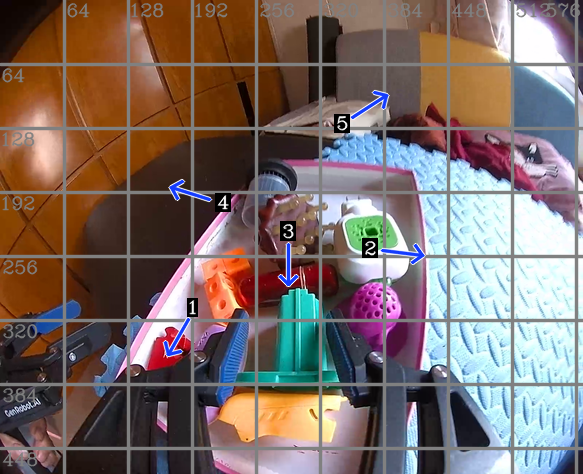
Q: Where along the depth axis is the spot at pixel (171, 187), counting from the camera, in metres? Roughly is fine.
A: 0.43 m
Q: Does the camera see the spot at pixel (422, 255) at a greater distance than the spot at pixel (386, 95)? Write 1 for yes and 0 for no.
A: 0
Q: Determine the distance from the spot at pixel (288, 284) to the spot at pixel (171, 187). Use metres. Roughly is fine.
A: 0.41 m
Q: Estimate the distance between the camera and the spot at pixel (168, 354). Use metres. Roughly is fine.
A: 0.14 m
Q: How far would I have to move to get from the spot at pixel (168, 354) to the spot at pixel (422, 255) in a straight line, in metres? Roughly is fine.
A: 0.21 m
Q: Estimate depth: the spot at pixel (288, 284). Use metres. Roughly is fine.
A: 0.15 m
